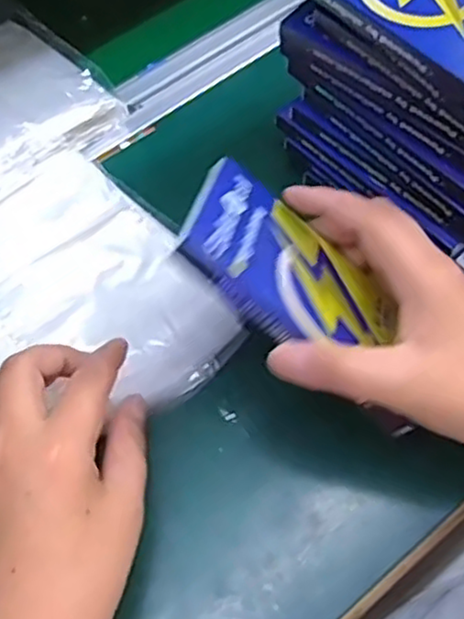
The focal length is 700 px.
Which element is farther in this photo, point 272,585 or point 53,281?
point 53,281

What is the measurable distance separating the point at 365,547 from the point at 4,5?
408 mm

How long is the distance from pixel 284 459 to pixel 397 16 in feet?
0.72

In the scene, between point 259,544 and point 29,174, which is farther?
point 29,174

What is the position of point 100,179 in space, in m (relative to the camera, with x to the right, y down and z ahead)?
(-0.082, -0.082, 0.433)

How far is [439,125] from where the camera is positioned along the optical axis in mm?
343

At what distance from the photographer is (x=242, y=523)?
0.35 metres

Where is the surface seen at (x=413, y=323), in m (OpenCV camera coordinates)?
(0.077, 0.006, 0.304)

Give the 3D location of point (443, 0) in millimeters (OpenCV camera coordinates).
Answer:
(95, -139, 315)

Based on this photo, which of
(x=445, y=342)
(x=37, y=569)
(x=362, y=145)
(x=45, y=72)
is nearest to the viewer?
(x=37, y=569)

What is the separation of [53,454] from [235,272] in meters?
0.10

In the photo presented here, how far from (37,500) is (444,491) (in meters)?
0.20

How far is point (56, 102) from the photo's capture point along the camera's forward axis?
16.83 inches

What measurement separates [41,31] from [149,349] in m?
0.24

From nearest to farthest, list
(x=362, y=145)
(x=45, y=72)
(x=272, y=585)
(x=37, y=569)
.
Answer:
(x=37, y=569), (x=272, y=585), (x=362, y=145), (x=45, y=72)

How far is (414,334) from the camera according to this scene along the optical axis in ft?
0.99

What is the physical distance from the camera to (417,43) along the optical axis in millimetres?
306

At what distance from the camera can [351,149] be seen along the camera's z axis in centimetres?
39.5

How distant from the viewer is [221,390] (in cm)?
37.8

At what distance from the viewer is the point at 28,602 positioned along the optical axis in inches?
10.36

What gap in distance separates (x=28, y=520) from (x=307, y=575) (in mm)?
140

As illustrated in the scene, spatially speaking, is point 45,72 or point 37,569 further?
point 45,72

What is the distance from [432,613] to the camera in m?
0.41
